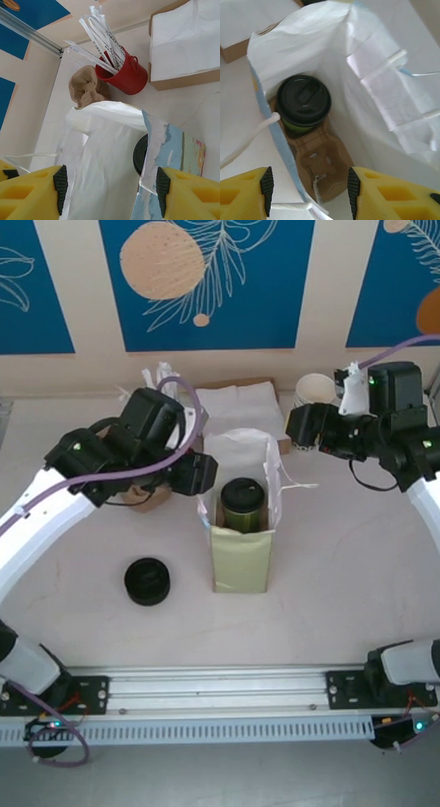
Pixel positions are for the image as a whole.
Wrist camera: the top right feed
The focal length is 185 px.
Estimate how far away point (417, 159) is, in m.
0.20
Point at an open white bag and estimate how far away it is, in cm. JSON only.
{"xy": [376, 56], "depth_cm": 19.1}
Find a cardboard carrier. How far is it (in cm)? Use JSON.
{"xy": [321, 156], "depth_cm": 37.0}
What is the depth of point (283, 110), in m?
0.28
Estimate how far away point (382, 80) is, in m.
0.20
